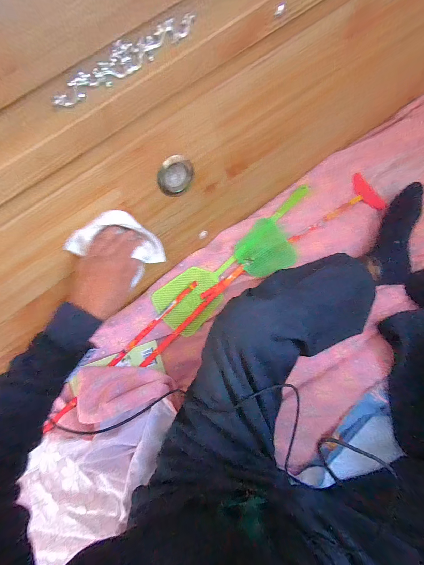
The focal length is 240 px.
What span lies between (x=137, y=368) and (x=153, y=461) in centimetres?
18.4

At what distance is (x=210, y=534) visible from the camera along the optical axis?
0.333 metres

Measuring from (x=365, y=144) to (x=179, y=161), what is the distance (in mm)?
534

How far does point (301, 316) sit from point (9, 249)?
1.644 feet

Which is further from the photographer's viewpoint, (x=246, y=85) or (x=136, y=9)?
(x=246, y=85)

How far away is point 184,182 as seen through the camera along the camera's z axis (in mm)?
456

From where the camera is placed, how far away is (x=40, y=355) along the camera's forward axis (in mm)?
345

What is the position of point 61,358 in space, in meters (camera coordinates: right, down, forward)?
(-0.228, 0.114, 0.362)

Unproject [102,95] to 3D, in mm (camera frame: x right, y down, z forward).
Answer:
(-144, -246, 315)

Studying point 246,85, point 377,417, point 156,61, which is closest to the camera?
point 156,61

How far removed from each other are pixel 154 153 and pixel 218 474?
1.728ft

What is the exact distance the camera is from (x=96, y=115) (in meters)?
0.324

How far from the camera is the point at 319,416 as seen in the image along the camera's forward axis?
1.688ft

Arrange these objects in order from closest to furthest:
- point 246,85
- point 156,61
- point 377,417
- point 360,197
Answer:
point 156,61 < point 246,85 < point 377,417 < point 360,197

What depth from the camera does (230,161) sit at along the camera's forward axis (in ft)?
1.570

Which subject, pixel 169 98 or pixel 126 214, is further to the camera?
pixel 126 214

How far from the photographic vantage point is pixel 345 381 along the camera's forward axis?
53.2 cm

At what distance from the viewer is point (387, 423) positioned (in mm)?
495

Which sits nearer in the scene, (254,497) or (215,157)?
(254,497)

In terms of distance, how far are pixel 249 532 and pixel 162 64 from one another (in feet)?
2.140

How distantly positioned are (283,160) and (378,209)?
0.936ft

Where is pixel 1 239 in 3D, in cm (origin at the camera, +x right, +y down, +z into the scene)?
(-30.6, -6.2, 34.8)

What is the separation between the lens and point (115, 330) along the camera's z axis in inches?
22.02
